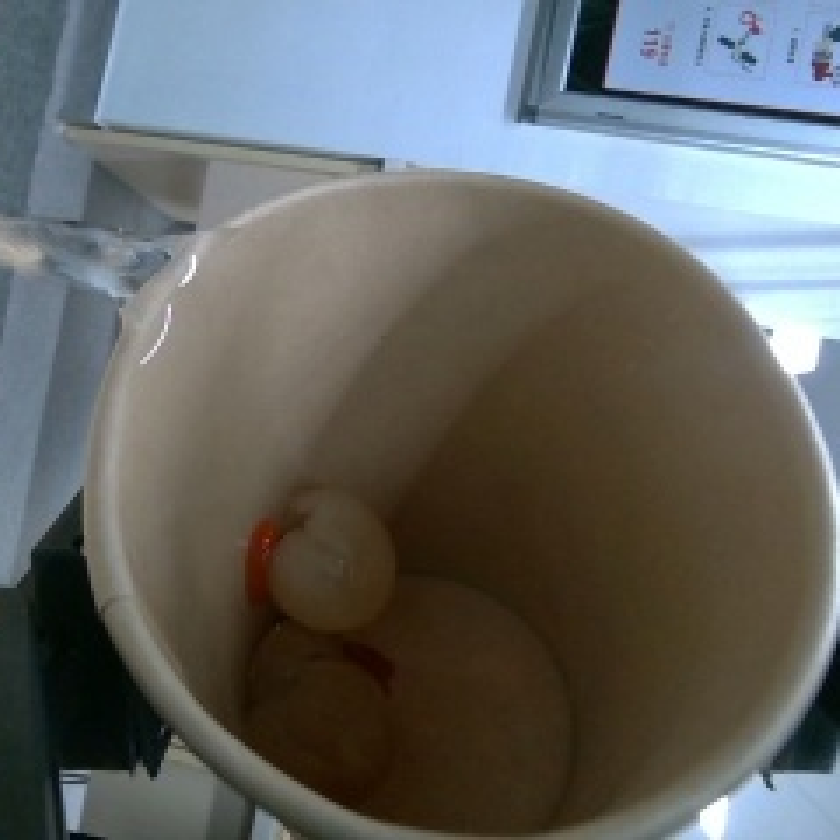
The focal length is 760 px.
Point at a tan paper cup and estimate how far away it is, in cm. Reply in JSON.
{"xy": [435, 341], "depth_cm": 12.3}
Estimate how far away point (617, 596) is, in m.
0.116
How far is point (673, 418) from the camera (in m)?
0.095
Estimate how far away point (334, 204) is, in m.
0.094
